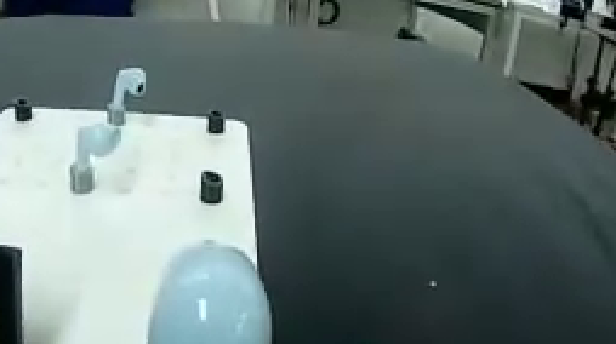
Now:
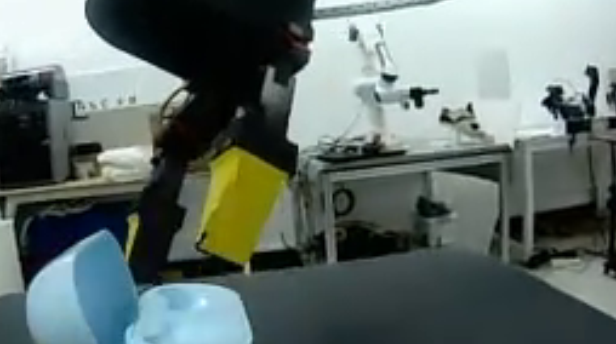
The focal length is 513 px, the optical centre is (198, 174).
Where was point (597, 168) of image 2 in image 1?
[581, 60]
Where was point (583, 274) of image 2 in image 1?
hidden
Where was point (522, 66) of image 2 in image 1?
out of view
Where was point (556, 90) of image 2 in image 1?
out of view
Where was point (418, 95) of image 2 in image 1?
out of view
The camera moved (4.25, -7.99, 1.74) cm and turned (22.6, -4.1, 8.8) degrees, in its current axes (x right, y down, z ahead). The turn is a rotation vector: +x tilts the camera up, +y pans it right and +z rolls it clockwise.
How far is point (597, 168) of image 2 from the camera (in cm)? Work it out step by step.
Same point in image 1: (581, 60)
Lens distortion: too large to triangulate
Depth by eye ~ 277.7 cm
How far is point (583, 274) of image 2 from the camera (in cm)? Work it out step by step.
Same point in image 1: hidden, so can't triangulate
Depth by eye ~ 217.3 cm
